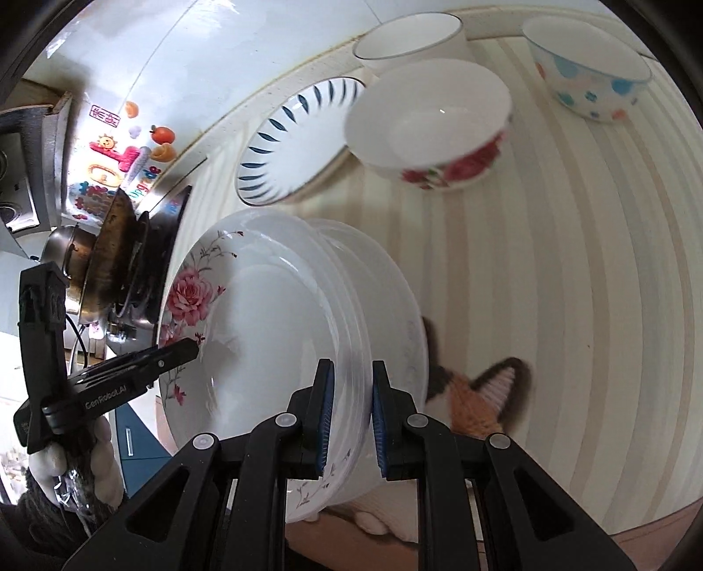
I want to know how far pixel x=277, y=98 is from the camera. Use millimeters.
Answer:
318 mm
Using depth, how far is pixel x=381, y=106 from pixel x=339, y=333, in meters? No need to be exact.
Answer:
0.18 m
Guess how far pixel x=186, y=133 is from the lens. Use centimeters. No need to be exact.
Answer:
39 cm
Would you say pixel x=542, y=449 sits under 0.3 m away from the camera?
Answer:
yes
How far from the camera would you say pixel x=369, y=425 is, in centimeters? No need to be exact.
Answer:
11 cm
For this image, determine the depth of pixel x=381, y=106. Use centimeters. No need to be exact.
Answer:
18 cm
